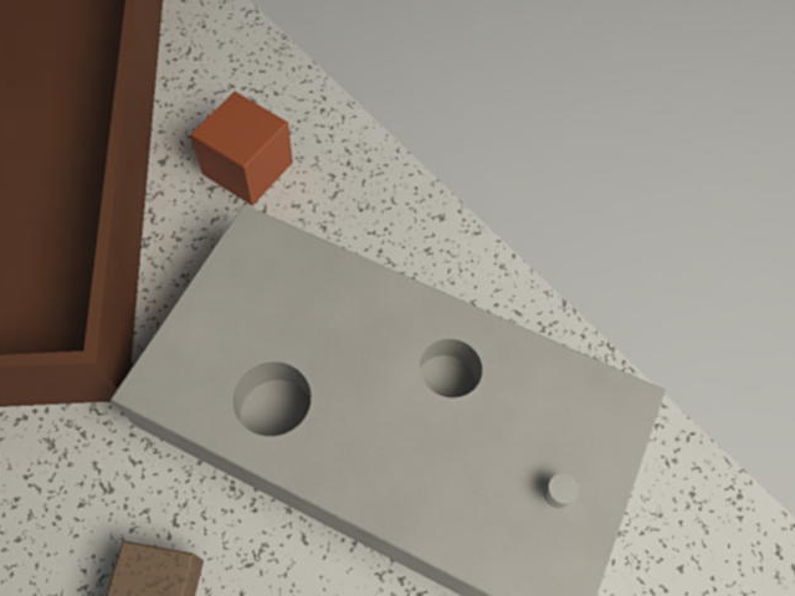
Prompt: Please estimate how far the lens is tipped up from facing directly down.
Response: 27°

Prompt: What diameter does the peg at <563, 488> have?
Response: 0.9 centimeters

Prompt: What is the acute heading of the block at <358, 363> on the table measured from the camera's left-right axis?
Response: 25°

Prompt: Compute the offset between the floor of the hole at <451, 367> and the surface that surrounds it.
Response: 1.6 centimeters

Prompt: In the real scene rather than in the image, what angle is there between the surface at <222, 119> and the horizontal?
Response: 0°

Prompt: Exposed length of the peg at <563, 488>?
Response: 0.8 centimeters

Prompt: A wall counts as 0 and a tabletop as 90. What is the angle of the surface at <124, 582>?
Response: 90°

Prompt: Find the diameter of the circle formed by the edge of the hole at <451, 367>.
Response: 2.2 centimeters

